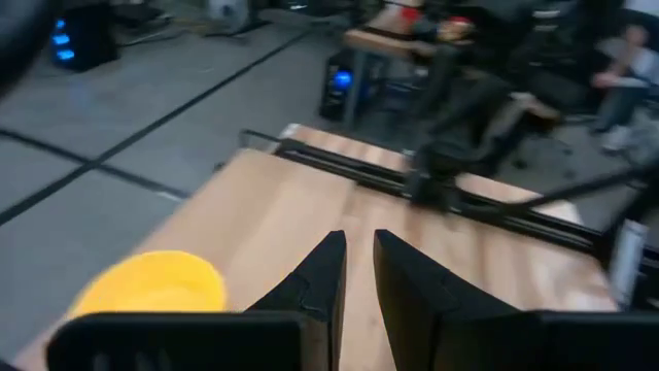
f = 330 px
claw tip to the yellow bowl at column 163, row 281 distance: 291 millimetres
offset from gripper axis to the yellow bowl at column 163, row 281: left by 178 millimetres; down by 143 millimetres
